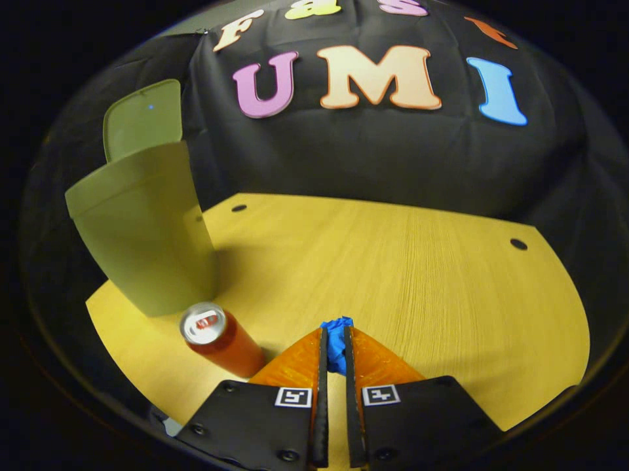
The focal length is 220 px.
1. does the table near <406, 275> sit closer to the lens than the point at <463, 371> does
no
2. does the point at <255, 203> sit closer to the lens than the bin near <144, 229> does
no
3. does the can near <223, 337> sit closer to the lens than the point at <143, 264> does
yes
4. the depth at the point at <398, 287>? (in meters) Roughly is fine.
The point at <398, 287> sits about 0.29 m away.
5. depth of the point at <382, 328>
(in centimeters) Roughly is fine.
23 cm from the camera.
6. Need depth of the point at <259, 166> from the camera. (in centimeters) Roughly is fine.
Approximately 71 cm.
